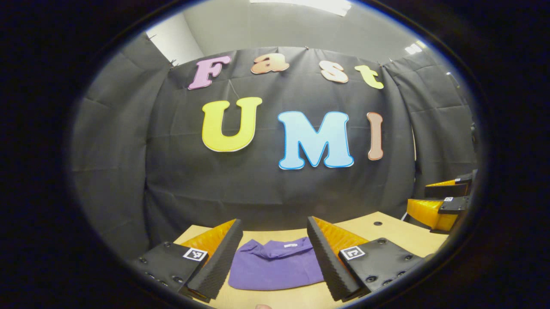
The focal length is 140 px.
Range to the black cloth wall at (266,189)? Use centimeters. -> About 65.2 centimeters
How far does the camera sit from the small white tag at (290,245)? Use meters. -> About 0.468 meters
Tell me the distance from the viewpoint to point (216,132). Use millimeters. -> About 701 millimeters
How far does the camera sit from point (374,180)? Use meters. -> About 0.660 meters
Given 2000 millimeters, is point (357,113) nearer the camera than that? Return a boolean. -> True
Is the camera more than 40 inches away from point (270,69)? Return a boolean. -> False
